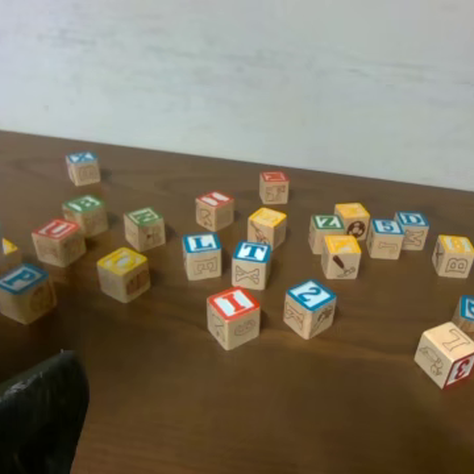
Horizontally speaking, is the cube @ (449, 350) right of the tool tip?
Yes.
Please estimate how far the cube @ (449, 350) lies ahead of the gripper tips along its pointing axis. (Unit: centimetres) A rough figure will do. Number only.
17
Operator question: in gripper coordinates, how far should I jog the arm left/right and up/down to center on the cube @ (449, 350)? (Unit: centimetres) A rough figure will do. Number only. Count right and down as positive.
[10, 13]
